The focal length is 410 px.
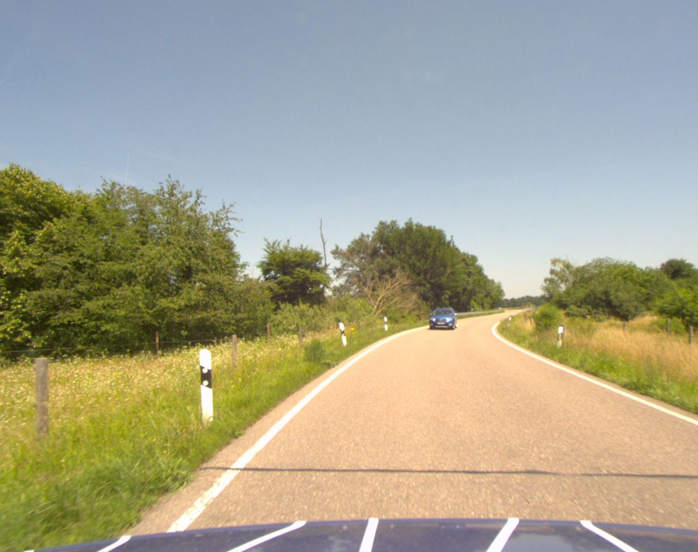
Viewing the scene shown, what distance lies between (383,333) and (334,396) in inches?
497

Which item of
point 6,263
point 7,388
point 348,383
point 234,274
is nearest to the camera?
point 348,383

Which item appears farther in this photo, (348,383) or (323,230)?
(323,230)

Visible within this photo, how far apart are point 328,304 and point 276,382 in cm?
2421

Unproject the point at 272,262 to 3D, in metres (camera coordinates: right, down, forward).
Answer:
(-6.21, -1.03, 35.12)

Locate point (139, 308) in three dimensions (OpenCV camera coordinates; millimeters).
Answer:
(-10246, 1680, 21085)

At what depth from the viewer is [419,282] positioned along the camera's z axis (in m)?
47.4

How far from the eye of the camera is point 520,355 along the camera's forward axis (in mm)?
12623

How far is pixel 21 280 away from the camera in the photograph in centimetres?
2072

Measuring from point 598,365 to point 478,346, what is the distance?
19.8 feet

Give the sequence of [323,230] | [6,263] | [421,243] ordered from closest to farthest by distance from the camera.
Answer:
[6,263] < [323,230] < [421,243]

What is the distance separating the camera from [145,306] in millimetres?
21794

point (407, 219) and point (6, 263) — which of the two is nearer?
point (6, 263)

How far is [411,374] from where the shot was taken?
914 cm

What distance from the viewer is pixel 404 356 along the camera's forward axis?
1234cm

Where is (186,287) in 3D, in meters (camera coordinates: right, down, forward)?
(-9.44, 0.76, 25.15)

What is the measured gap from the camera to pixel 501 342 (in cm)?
1687

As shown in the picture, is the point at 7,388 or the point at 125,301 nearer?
the point at 7,388

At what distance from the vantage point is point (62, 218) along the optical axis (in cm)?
2276

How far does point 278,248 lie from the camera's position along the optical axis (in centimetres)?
3479

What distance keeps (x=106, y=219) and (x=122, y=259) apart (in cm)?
227

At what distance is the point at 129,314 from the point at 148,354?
8.39ft

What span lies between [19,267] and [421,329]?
1996 centimetres
